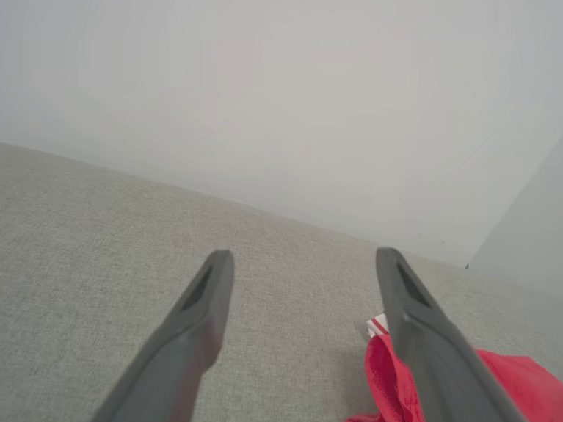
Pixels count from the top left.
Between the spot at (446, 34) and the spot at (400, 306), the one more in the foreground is the spot at (400, 306).
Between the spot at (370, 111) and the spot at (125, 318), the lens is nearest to the spot at (125, 318).
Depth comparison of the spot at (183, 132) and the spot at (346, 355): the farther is the spot at (183, 132).
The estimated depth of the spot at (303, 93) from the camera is 0.585 metres.
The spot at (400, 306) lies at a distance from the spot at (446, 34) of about 0.621 metres.
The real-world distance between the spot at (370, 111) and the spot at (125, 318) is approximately 0.507 metres.
